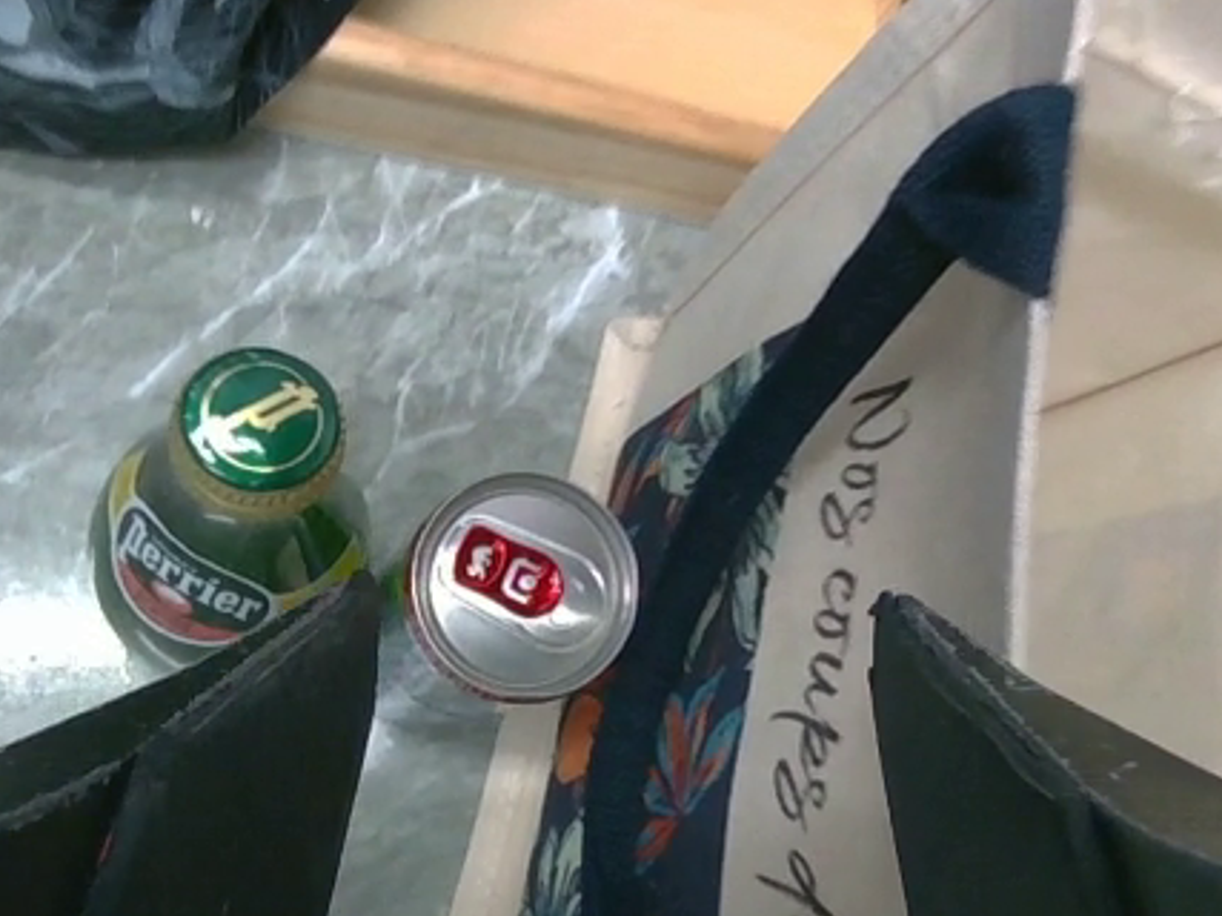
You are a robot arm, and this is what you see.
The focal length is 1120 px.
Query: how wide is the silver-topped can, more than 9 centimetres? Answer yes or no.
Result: no
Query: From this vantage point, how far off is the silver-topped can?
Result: 24.7 centimetres
